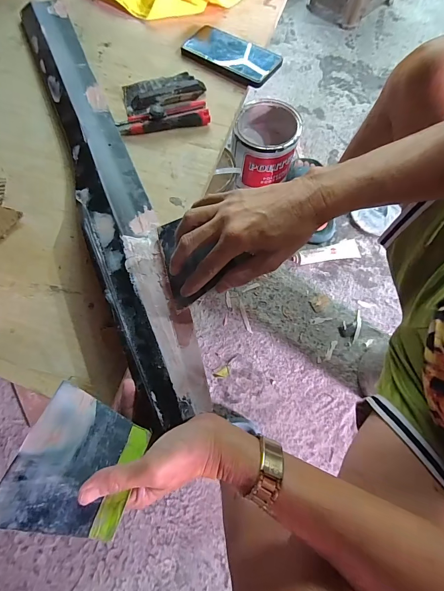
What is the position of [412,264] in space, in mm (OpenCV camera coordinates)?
(282, -48, 495)

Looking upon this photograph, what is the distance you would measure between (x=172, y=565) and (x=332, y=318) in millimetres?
631

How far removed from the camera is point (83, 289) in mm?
367

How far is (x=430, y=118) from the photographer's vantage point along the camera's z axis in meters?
0.436

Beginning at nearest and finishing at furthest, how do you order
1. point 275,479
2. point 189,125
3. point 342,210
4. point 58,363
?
1. point 275,479
2. point 342,210
3. point 58,363
4. point 189,125

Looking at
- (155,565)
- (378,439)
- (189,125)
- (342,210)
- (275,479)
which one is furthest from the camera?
(155,565)

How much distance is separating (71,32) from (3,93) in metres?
0.171

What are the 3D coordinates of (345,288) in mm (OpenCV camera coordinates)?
(309, -21, 827)

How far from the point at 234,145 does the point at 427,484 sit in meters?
0.715

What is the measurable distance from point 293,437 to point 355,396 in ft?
0.563

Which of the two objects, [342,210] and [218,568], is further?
[218,568]

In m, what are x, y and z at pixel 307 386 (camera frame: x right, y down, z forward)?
(0.193, 0.209, 0.755)

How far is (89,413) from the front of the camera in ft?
0.907

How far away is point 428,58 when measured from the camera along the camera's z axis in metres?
0.415

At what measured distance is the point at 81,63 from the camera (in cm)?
48.3

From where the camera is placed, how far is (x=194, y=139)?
0.455 meters

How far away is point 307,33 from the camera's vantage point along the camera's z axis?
1.158 metres

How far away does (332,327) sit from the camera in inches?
31.28

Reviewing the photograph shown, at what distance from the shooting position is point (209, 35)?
0.532 m

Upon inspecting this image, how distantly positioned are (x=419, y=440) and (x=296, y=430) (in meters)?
0.364

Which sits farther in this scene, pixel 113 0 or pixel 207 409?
pixel 113 0

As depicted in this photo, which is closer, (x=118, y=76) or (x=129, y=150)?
(x=129, y=150)

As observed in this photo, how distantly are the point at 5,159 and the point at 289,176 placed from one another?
73.1cm
